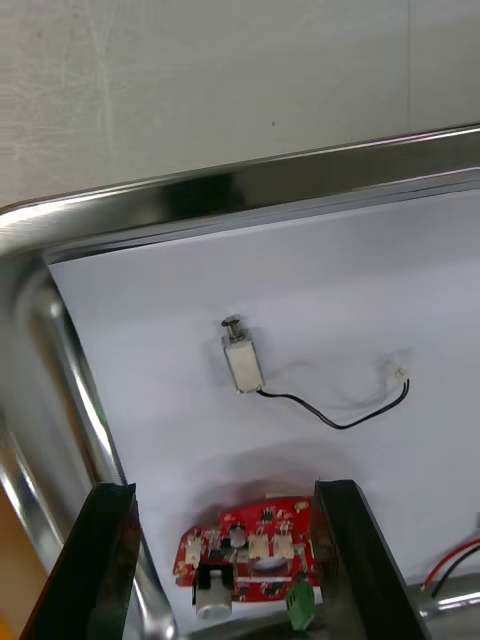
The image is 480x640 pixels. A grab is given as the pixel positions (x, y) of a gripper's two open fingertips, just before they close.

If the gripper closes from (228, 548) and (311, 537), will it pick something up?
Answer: Yes

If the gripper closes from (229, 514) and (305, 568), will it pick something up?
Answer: No

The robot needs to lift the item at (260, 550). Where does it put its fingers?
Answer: [[203, 549], [333, 536]]

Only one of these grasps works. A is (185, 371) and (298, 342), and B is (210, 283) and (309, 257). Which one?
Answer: A

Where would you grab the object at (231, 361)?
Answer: [[196, 361], [283, 337]]

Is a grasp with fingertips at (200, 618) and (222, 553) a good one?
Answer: Yes

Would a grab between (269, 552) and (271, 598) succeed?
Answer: No

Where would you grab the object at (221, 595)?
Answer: [[171, 592], [258, 580]]

